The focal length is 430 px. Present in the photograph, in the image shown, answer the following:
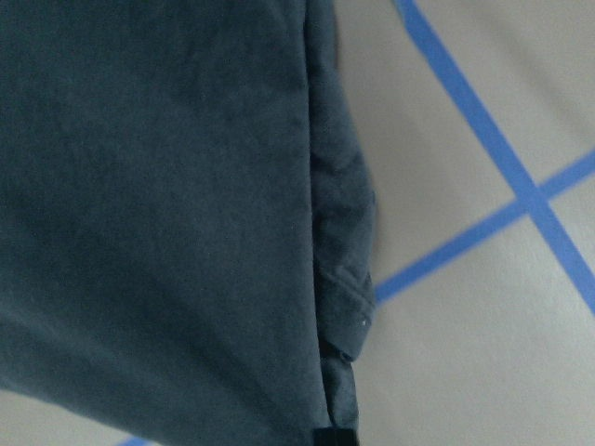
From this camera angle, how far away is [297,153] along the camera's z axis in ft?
0.62

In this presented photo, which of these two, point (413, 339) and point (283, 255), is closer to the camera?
point (283, 255)

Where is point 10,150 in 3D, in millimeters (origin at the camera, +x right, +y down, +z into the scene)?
(-132, -32, 196)

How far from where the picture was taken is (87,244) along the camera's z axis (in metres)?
0.20

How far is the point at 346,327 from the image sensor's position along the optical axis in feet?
0.67

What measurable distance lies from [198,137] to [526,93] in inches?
5.89

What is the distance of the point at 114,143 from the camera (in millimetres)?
196

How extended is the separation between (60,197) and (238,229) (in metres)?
0.08

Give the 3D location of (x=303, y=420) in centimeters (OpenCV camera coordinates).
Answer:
(0.2, 8.2, 17.7)

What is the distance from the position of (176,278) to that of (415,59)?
0.15 m

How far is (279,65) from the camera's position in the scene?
186 mm

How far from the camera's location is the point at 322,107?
7.57 inches

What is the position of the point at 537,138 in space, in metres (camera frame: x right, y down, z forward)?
(0.110, -0.038, 0.198)

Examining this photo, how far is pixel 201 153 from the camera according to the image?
194 mm

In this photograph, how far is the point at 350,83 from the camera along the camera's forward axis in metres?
0.20

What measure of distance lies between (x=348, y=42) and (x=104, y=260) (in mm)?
150

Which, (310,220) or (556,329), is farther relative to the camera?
(556,329)

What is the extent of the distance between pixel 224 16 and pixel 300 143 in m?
0.06

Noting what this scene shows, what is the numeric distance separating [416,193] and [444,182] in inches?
0.57

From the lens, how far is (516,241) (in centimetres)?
21.0
